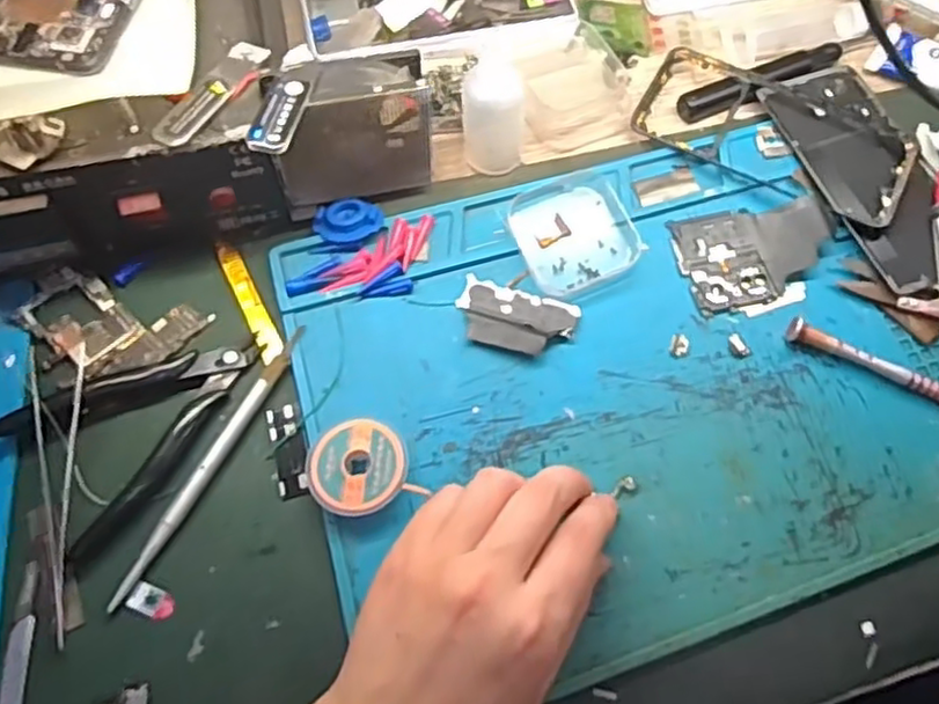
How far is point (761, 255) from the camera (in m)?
0.425
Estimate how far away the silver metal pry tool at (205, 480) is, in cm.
36.1
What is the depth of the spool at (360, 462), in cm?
35.8
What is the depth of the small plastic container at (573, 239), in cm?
43.0
